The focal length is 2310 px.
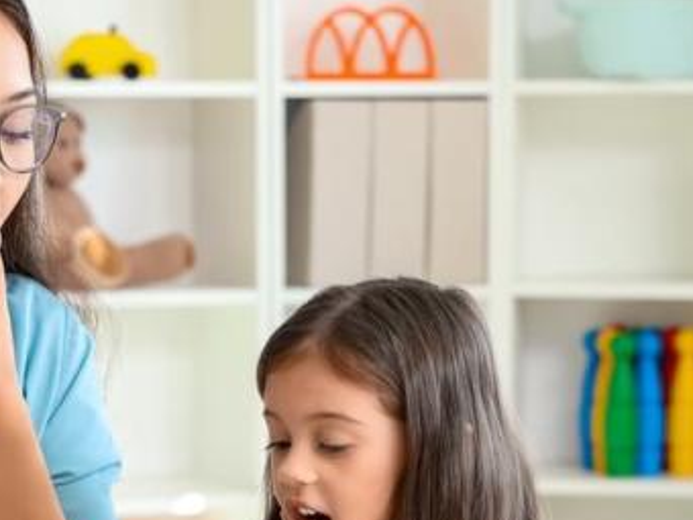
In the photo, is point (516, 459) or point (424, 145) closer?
point (516, 459)

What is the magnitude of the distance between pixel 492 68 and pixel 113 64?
65cm

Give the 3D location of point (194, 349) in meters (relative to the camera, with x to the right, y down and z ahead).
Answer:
(-0.28, 0.17, 4.25)

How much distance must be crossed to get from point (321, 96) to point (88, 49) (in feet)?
1.35

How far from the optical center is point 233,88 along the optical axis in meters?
3.91

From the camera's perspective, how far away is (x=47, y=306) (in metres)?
1.72

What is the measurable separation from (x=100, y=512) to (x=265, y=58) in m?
2.29

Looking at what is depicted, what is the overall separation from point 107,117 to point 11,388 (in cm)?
262

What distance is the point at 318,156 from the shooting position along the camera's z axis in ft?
12.9

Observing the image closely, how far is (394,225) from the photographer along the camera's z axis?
3.98 metres

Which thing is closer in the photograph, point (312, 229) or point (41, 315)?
point (41, 315)

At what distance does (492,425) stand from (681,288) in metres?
2.48

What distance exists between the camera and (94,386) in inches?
68.9

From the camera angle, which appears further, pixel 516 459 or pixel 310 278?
pixel 310 278

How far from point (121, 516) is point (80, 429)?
2237mm

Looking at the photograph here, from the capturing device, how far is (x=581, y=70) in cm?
427

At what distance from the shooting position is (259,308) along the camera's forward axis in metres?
3.97

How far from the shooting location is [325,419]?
153 centimetres

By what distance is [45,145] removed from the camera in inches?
63.3

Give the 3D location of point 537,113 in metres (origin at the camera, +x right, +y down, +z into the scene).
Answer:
(0.35, -0.27, 4.30)

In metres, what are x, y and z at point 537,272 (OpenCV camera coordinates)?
(0.35, 0.02, 4.31)
